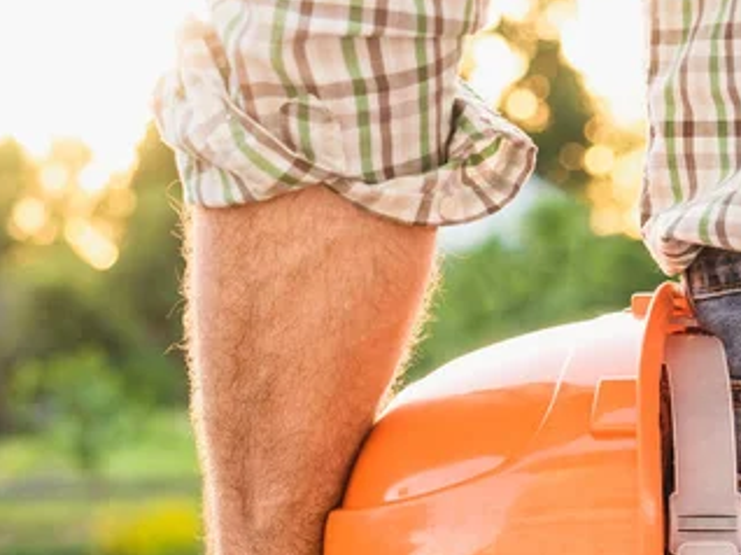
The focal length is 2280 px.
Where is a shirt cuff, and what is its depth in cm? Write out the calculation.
Pixel: (280, 162)
Edge pixels: (159, 115), (523, 185)
Apparent size = sqrt((523 - 159)^2 + (185 - 115)^2) = 371 px
Actual size: about 15.8 cm
Distance from the camera = focal length * actual size / apparent size = 2280 * 15.8 / 371 = 97.1 cm
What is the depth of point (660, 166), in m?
0.984
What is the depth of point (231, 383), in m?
1.012
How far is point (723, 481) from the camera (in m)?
0.960
